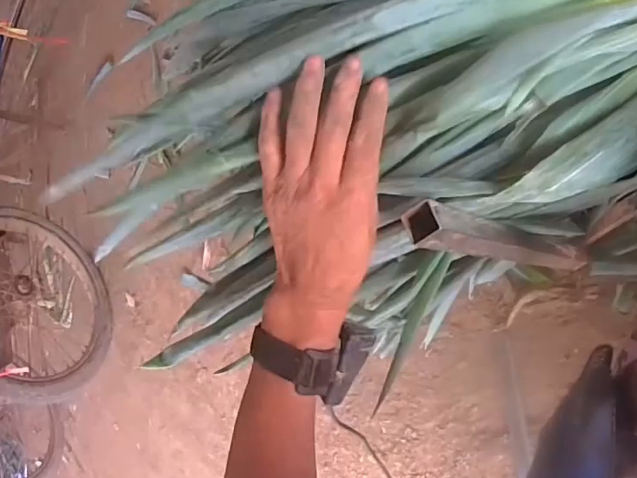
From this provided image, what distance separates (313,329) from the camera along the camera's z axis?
0.383 m

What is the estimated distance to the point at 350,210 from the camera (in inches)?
14.02

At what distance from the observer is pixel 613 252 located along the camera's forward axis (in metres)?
0.682

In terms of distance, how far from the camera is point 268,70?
369 mm

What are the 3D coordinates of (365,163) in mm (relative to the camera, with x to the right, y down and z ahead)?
(31, -50, 357)

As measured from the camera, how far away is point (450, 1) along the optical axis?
336 millimetres

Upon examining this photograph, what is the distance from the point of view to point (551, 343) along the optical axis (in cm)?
73.9

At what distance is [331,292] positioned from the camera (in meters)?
0.387

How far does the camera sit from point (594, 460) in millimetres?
279

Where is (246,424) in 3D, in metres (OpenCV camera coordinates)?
(-0.064, 0.137, 0.392)

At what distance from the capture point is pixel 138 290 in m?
1.586
